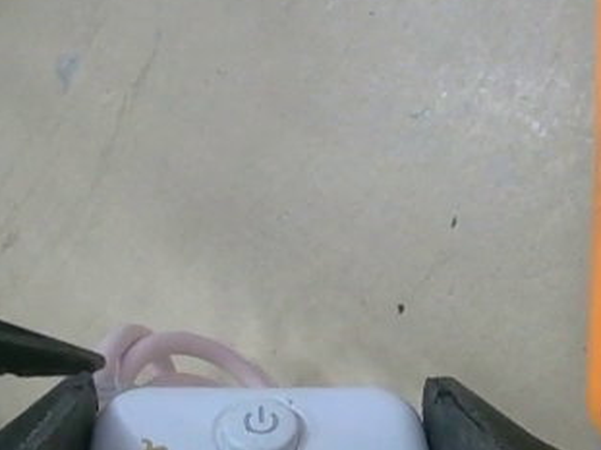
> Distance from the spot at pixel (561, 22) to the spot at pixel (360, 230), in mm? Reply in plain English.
The Euclidean distance from the spot at pixel (360, 230) to the spot at pixel (561, 22) measures 88 millimetres.
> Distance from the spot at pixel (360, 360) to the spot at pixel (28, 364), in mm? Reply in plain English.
The Euclidean distance from the spot at pixel (28, 364) to the spot at pixel (360, 360) measures 133 millimetres.
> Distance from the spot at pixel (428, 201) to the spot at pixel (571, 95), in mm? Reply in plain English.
The Euclidean distance from the spot at pixel (571, 95) to the spot at pixel (428, 201) measures 53 millimetres.
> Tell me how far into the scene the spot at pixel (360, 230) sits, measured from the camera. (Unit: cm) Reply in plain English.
From the lens, the spot at pixel (360, 230) is about 27.6 centimetres away.
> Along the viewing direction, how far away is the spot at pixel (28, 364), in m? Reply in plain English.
In this image, the depth of the spot at pixel (28, 364) is roughly 0.162 metres.
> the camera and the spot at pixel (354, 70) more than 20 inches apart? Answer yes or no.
no
